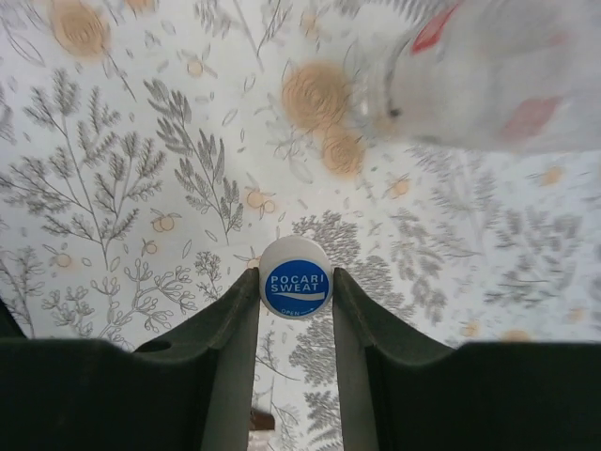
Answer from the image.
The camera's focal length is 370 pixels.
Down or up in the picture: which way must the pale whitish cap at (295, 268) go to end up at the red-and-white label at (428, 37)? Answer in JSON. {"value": "up"}
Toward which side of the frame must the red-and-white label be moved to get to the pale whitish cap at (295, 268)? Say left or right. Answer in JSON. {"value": "left"}
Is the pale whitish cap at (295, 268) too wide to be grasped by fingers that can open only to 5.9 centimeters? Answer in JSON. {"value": false}
